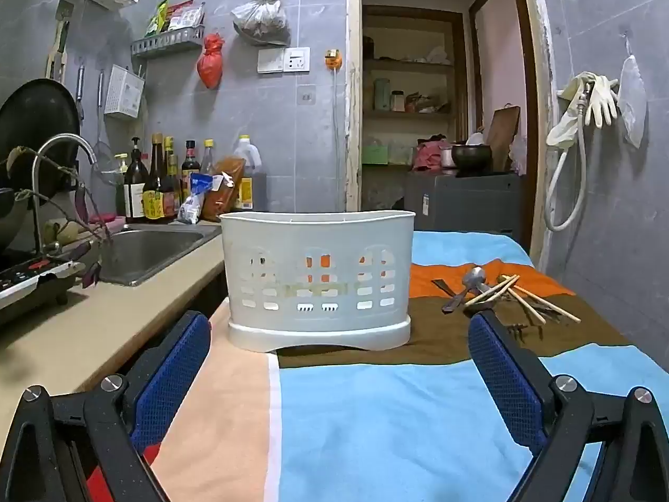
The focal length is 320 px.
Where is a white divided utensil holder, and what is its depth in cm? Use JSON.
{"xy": [308, 278], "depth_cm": 28.2}
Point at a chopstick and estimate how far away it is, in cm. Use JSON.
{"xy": [504, 276], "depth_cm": 47.5}
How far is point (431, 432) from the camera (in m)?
0.178
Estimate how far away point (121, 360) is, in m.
0.256
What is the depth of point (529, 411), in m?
0.062
